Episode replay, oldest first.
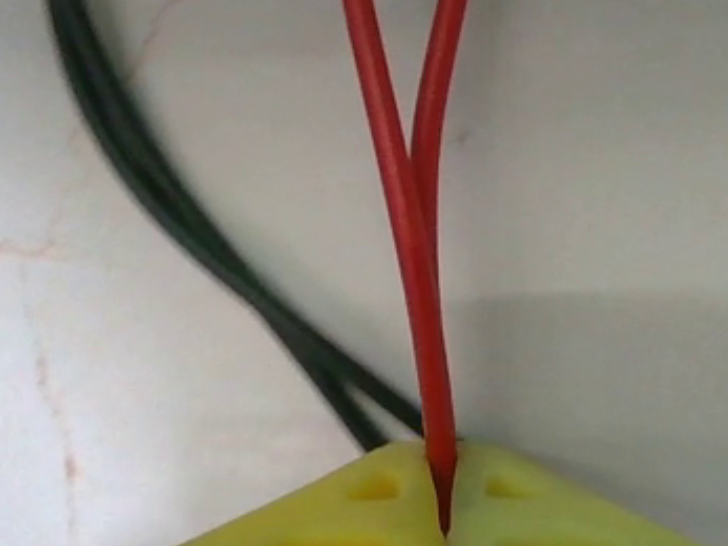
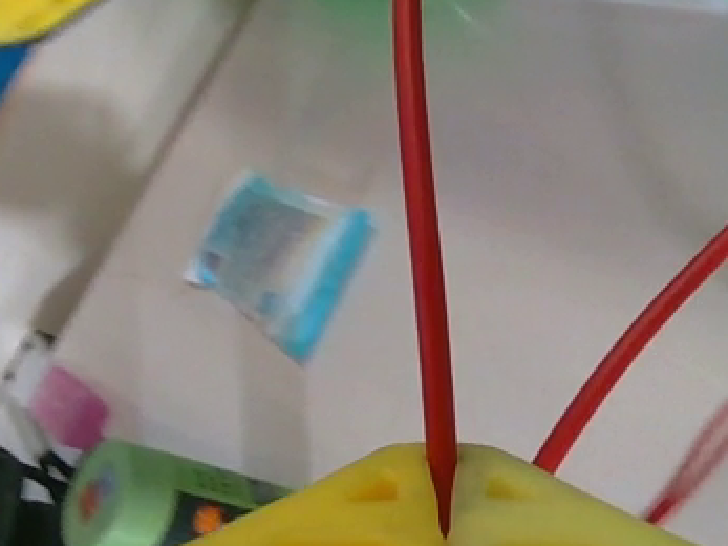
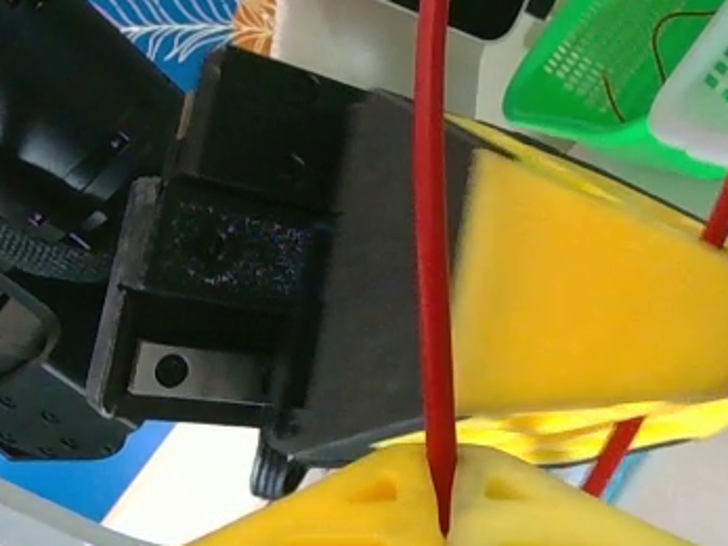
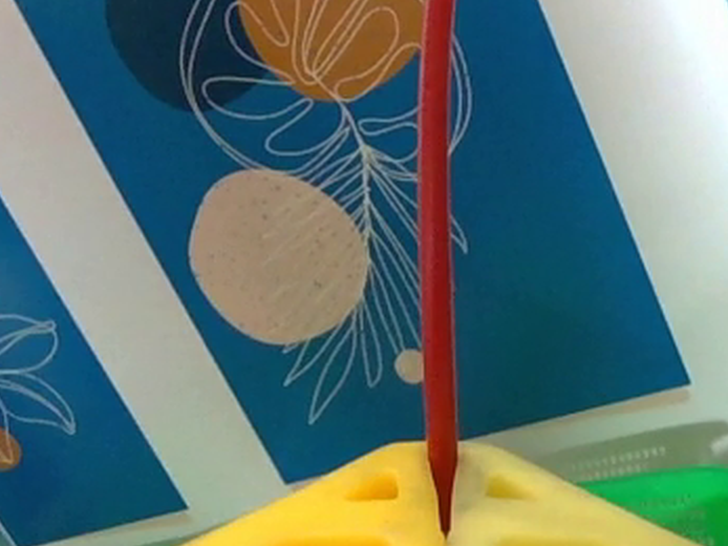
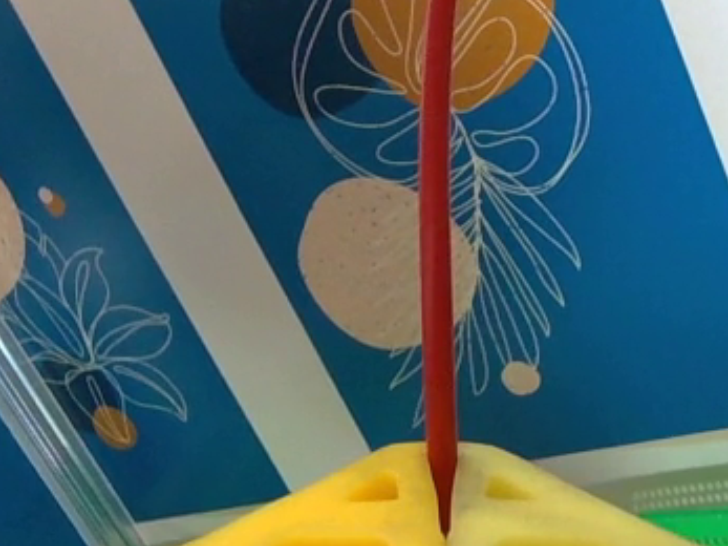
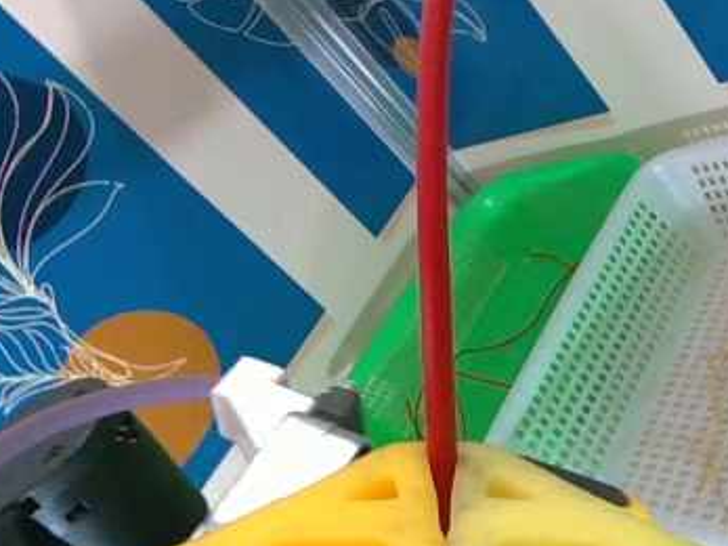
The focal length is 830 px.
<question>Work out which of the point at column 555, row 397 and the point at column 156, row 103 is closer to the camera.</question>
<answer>the point at column 555, row 397</answer>
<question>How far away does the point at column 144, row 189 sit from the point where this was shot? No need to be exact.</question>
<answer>839 millimeters</answer>
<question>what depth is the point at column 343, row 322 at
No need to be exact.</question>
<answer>959 millimeters</answer>
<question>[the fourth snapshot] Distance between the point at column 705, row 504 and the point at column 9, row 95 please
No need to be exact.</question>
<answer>687 millimeters</answer>
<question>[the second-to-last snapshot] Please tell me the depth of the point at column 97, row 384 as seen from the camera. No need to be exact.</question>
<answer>974 millimeters</answer>
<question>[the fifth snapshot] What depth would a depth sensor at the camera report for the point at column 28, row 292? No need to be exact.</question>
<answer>946 millimeters</answer>
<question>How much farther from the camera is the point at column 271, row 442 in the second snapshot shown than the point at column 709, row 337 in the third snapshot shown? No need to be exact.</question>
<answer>388 millimeters</answer>
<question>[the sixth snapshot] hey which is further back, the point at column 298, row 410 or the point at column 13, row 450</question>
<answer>the point at column 13, row 450</answer>
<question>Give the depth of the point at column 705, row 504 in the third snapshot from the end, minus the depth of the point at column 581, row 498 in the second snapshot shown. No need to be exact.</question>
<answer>552 millimeters</answer>
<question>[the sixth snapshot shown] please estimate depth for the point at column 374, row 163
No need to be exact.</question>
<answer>991 millimeters</answer>
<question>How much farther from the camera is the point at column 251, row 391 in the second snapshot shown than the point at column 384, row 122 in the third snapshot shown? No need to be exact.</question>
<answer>389 millimeters</answer>
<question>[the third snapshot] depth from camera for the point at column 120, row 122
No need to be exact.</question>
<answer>200 millimeters</answer>
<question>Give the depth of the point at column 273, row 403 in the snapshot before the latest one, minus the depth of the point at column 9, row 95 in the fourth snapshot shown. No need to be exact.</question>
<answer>119 millimeters</answer>
